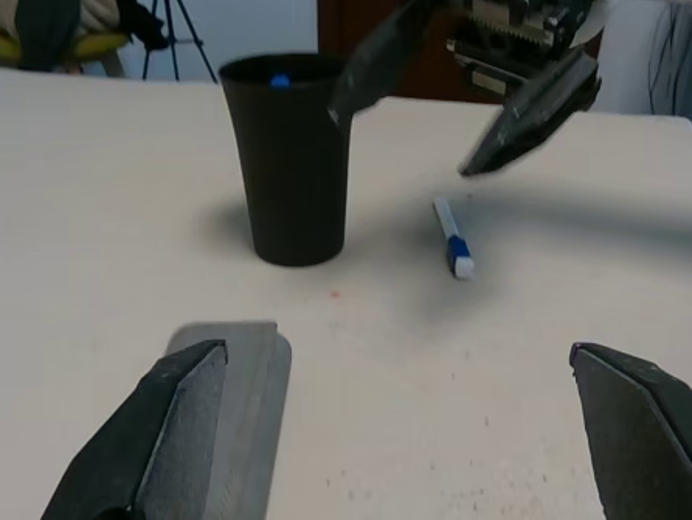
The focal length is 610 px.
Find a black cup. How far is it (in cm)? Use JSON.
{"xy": [290, 145], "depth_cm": 33.3}
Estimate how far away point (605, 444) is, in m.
0.104
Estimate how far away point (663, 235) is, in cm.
41.0
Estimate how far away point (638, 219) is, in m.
0.431
